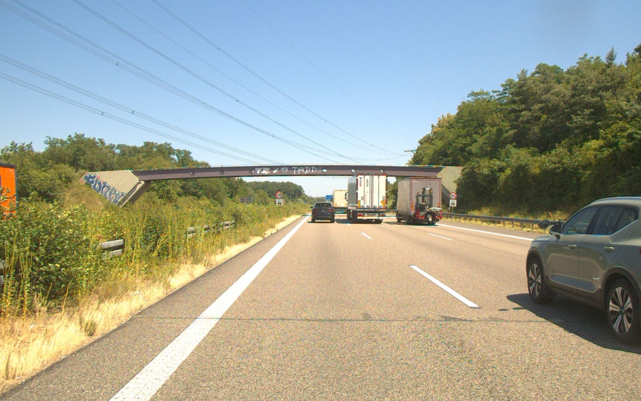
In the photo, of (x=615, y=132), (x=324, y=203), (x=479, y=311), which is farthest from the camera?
(x=324, y=203)

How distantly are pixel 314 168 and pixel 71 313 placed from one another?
7227 cm

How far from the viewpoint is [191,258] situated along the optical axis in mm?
14086

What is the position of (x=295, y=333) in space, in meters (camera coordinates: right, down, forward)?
(-0.29, 1.50, 6.89)

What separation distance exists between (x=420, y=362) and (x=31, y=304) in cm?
502

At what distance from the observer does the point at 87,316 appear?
6.98 metres

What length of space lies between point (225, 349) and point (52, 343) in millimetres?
1784

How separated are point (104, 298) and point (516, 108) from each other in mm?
59808

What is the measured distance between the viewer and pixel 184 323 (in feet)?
24.5

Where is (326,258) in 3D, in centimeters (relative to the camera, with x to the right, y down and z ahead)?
(18, 156, 1640)

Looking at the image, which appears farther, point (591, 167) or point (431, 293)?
point (591, 167)

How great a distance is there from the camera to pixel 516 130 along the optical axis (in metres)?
60.8

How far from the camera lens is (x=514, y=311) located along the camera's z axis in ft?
27.0

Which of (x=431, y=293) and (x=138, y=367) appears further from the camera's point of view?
(x=431, y=293)

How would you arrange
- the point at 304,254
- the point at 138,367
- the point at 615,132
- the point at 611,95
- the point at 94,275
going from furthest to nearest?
the point at 611,95, the point at 615,132, the point at 304,254, the point at 94,275, the point at 138,367

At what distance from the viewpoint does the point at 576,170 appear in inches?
1630

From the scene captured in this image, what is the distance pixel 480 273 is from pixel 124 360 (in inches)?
360

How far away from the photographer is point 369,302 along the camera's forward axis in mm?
8979

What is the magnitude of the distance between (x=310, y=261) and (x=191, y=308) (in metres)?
7.32

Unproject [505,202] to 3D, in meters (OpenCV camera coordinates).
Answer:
(17.59, 0.19, 54.50)

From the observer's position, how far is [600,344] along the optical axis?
6.37 meters

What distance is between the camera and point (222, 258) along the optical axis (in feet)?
51.8

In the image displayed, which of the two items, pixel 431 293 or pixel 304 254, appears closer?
pixel 431 293
